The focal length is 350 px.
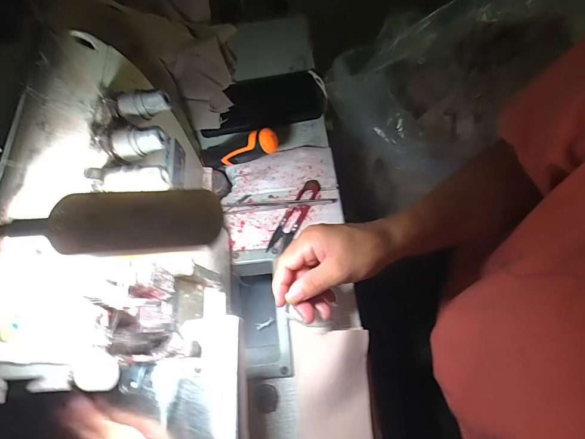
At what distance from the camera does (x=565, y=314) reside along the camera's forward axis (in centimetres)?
26.2

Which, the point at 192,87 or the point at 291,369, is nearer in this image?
the point at 291,369

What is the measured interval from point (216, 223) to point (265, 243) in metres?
0.229

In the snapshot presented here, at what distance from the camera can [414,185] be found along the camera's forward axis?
0.611m

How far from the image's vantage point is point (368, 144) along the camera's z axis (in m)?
0.560

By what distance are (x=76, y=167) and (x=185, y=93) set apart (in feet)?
0.965

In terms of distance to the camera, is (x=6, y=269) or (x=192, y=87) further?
(x=192, y=87)

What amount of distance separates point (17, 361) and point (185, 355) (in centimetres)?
11.2

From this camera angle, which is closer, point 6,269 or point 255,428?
point 6,269

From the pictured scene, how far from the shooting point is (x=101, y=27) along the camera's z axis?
407 mm

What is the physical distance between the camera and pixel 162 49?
44.5 cm

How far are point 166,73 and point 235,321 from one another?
357 mm

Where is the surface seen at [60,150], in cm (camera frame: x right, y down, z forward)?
(-13.7, -4.1, 20.4)

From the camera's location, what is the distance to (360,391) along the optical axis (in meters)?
0.314

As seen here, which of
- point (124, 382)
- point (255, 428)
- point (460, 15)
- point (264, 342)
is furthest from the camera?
point (460, 15)

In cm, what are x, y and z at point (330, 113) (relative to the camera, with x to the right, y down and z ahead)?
(5.6, -15.6, 51.0)

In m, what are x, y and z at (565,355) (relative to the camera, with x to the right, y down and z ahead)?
(0.207, 0.103, 0.262)

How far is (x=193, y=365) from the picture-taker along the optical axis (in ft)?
0.817

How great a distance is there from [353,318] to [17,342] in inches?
11.19

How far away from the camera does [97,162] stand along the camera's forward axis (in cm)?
22.5

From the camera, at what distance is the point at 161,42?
0.444 meters

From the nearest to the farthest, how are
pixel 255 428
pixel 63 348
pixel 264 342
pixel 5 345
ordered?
pixel 5 345 → pixel 63 348 → pixel 255 428 → pixel 264 342

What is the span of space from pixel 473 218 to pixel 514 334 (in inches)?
4.31
